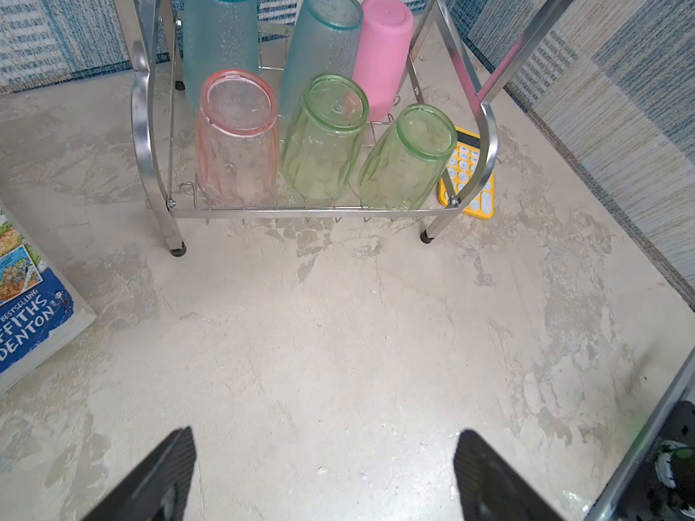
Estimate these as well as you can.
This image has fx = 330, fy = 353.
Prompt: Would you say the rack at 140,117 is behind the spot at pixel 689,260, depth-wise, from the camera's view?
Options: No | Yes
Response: No

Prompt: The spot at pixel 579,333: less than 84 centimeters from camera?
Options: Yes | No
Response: Yes

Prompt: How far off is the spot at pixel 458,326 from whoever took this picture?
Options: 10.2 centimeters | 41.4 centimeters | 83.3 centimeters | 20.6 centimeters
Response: 41.4 centimeters

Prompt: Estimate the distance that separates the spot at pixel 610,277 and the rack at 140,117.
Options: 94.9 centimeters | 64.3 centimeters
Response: 64.3 centimeters

